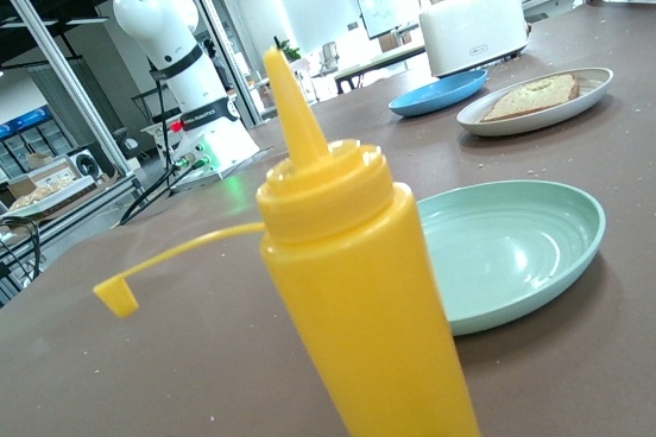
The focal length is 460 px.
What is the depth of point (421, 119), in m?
0.845
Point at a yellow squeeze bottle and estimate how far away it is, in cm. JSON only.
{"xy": [345, 253], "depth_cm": 11.5}
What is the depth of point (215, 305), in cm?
45.3
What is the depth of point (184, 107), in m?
1.023
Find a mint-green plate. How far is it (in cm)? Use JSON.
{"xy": [511, 244], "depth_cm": 34.9}
